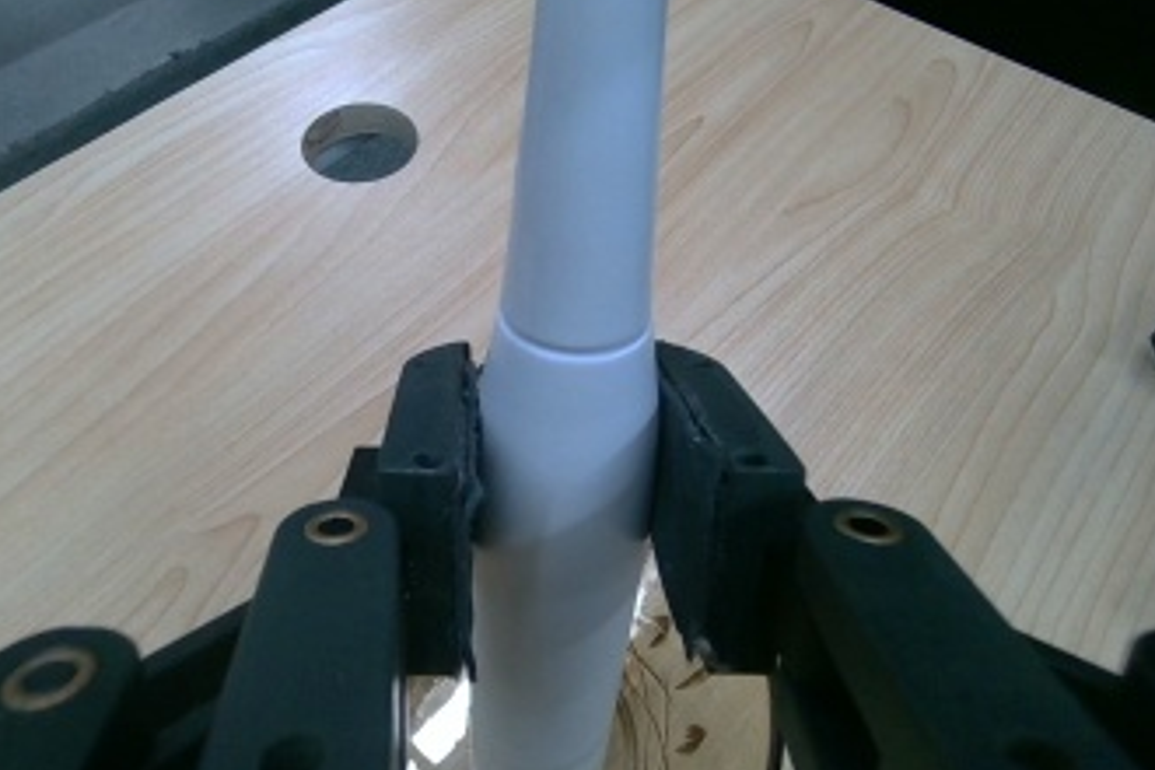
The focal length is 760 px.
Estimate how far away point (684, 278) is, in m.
0.284
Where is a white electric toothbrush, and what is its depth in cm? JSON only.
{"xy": [568, 390], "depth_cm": 8.7}
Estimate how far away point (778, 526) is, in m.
0.076
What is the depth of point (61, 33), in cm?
132.6
